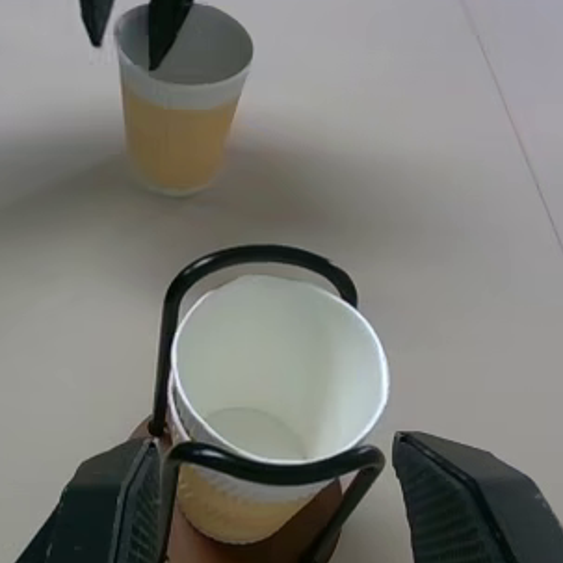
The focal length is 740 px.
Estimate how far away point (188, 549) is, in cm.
30.5
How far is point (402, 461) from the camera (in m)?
0.102
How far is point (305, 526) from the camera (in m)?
0.315
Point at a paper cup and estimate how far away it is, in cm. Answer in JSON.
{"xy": [181, 106], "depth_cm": 37.6}
